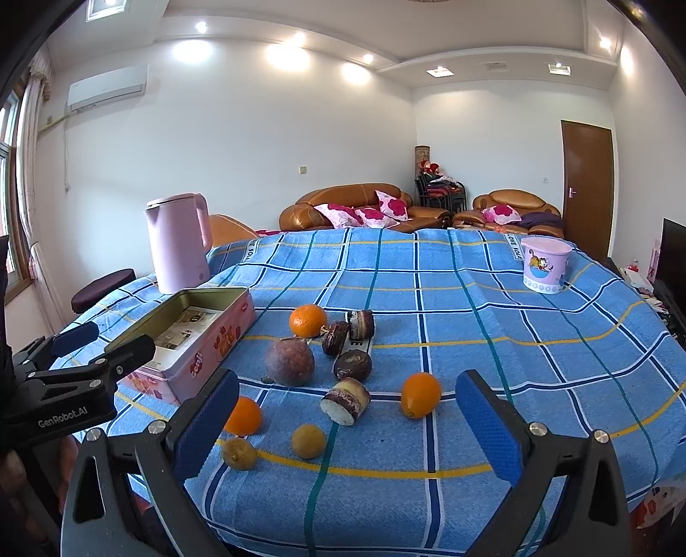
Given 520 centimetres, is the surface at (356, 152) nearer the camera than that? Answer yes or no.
yes
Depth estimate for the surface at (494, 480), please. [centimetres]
around 12.7 centimetres
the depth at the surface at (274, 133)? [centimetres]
around 233.5 centimetres
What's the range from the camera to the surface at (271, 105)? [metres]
around 2.194 metres
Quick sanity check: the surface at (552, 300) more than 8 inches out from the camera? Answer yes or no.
yes
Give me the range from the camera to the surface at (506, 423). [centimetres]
around 6.5 centimetres
